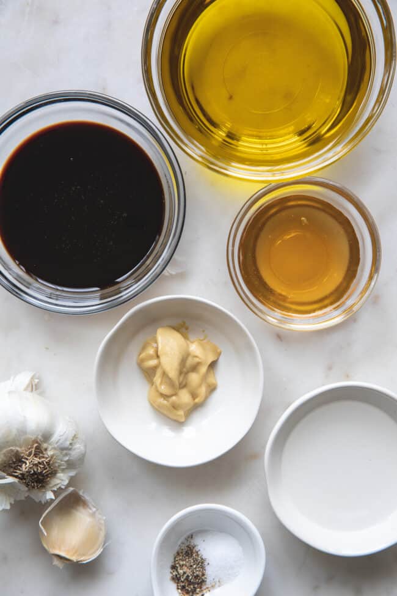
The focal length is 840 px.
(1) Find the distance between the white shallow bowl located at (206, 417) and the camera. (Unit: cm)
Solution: Roughly 35.9 cm.
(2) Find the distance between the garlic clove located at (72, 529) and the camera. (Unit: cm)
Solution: Roughly 34.6 cm.
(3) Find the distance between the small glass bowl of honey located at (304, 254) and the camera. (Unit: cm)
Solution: Roughly 35.5 cm.
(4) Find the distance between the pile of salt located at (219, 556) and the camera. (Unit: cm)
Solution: Roughly 35.2 cm.
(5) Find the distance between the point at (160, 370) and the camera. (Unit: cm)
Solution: Roughly 35.0 cm.
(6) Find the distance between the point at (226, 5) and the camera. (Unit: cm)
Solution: Roughly 33.3 cm.
